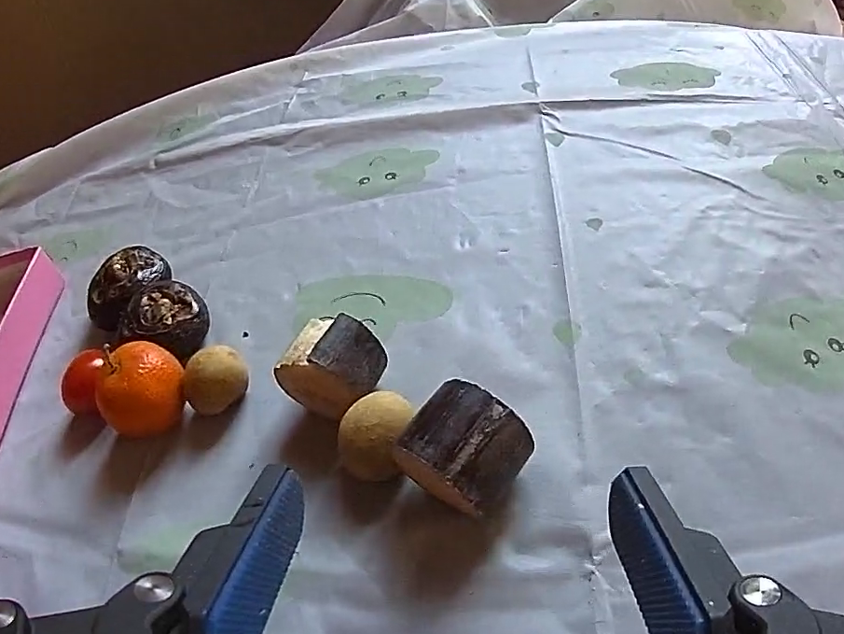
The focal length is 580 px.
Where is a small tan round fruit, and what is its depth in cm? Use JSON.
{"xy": [372, 435], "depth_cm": 17.3}
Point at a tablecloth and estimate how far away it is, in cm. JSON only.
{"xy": [739, 250], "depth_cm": 22.3}
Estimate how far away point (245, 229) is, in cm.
28.9
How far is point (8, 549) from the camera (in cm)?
17.7
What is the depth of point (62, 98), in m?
1.193
